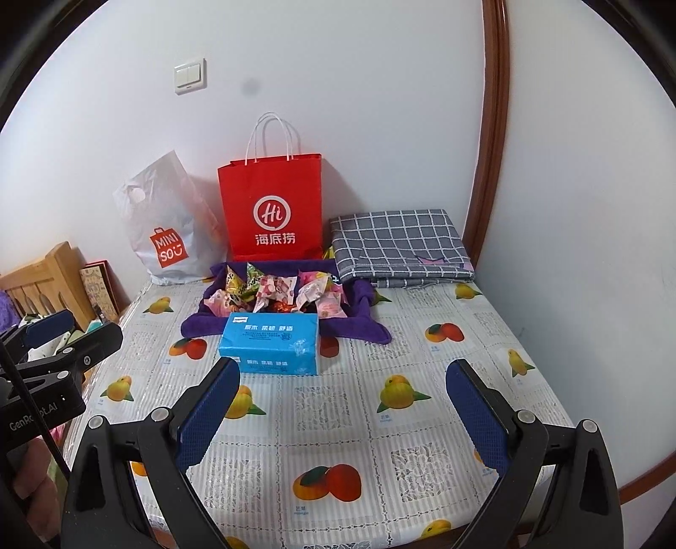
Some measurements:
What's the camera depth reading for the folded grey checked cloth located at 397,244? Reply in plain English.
64.3 centimetres.
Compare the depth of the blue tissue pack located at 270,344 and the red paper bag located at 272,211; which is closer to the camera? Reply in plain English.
It's the blue tissue pack.
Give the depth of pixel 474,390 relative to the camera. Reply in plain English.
About 8.6 centimetres from the camera.
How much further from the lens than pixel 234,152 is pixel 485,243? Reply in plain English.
Pixel 485,243 is farther by 17.0 centimetres.
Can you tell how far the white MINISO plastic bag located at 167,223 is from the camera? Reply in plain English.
The depth is 47.4 centimetres.
